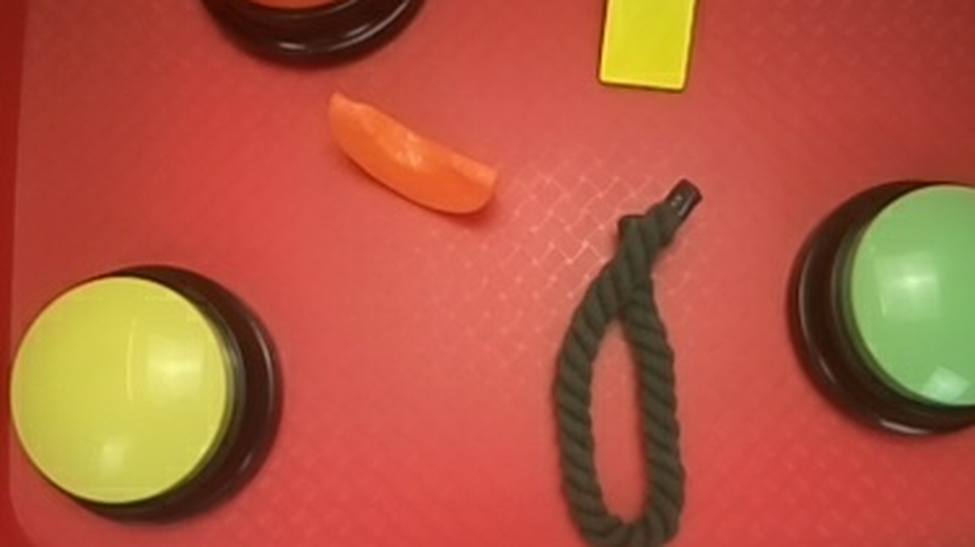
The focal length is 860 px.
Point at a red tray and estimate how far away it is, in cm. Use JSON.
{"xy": [901, 19], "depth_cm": 31.2}
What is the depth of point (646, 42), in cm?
30.2
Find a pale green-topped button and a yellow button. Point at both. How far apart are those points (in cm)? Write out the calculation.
Pale green-topped button: pixel (952, 281), depth ≈ 26.9 cm
Yellow button: pixel (123, 382), depth ≈ 26.2 cm
Gap across the image ≈ 26.3 cm
Depth gap = 26.9 − 26.2 = 0.7 cm
Distance = √(gap across the image² + depth gap²) = √(26.3² + 0.7²) = 26.3 cm
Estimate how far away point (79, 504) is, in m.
0.291
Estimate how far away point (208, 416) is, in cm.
26.5
